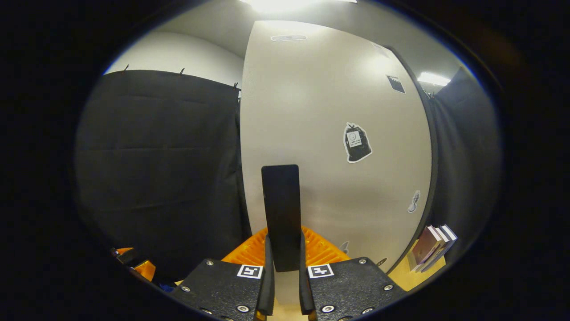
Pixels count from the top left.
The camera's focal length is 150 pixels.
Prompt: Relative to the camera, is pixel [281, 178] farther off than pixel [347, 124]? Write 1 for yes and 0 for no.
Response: 0

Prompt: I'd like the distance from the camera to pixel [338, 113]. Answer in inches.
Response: The camera is separated from pixel [338, 113] by 7.8 inches.

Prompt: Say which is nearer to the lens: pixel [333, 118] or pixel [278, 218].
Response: Out of pixel [333, 118] and pixel [278, 218], closest to the camera is pixel [278, 218].

